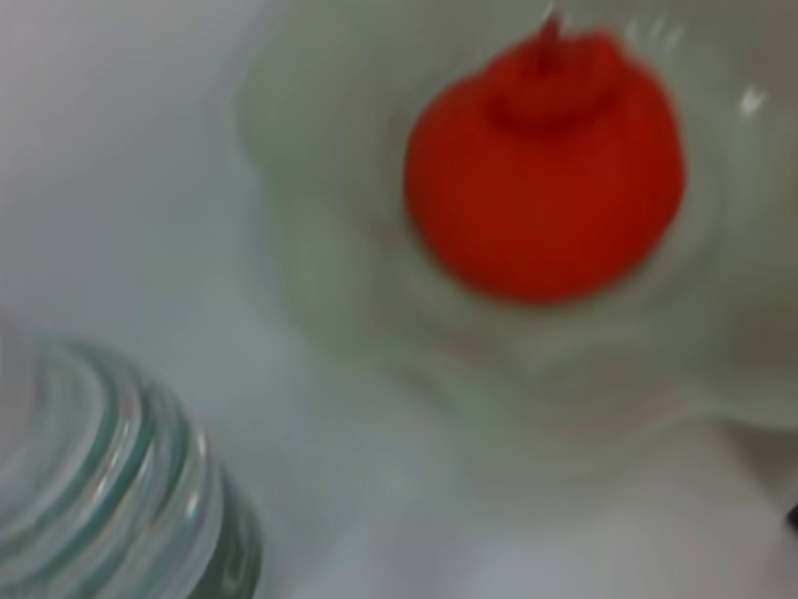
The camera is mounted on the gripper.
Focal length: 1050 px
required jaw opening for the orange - 8.6 centimetres
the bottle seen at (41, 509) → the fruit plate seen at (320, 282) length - 13.1 centimetres
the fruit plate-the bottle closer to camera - the bottle
